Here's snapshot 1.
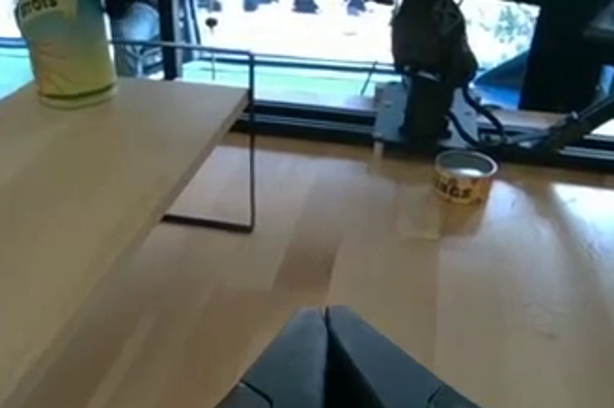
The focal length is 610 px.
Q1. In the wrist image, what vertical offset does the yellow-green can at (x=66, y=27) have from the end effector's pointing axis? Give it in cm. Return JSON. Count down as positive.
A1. {"down_cm": -4.5}

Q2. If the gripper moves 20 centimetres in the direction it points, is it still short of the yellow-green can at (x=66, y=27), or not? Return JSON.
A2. {"value": true}

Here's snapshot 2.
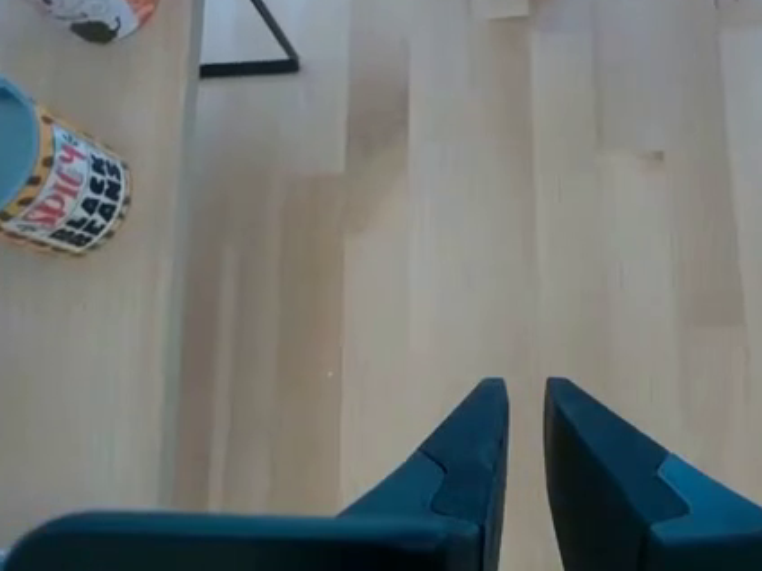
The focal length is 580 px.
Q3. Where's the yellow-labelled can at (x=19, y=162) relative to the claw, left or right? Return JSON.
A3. {"value": "left"}

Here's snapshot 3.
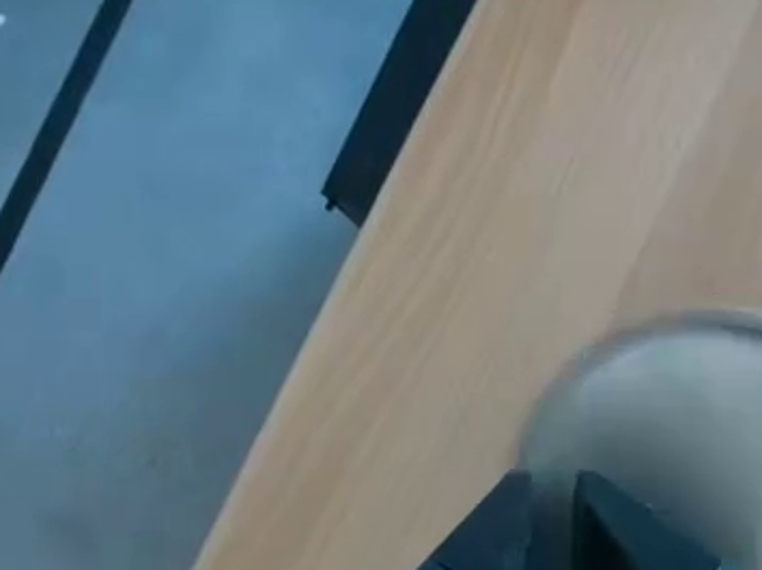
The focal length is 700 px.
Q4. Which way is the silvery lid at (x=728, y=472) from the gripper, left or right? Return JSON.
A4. {"value": "right"}

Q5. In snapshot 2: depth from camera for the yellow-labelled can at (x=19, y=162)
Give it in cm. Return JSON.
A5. {"value_cm": 23.5}

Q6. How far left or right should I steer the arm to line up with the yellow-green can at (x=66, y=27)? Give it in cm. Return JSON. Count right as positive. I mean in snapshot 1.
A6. {"right_cm": -16.3}

